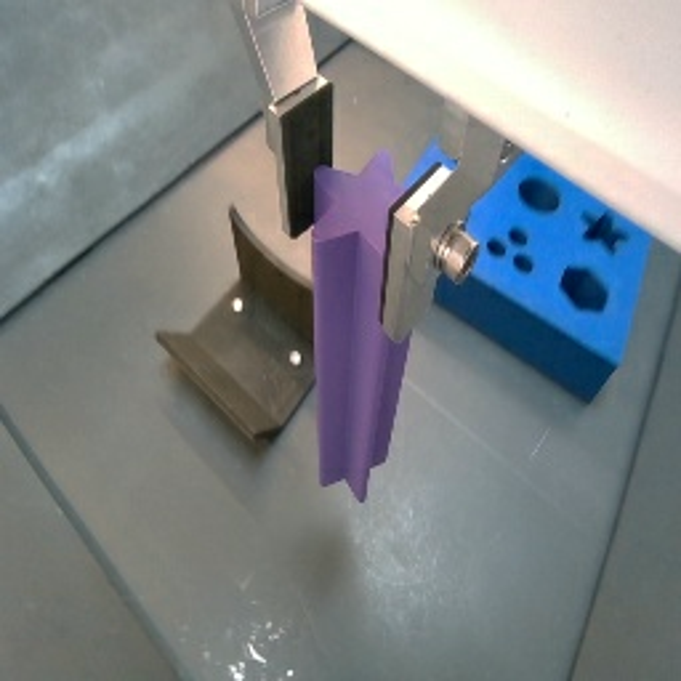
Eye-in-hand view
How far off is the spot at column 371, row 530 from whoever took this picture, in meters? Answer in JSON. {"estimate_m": 0.325}
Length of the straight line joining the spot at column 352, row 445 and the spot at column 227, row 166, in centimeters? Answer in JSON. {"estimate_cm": 39.5}
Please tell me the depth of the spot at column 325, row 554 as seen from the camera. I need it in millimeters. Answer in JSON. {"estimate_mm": 316}
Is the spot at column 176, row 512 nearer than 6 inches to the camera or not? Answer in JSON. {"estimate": false}
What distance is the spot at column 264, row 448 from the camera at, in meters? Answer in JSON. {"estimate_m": 0.354}
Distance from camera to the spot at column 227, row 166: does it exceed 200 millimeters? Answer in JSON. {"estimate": true}
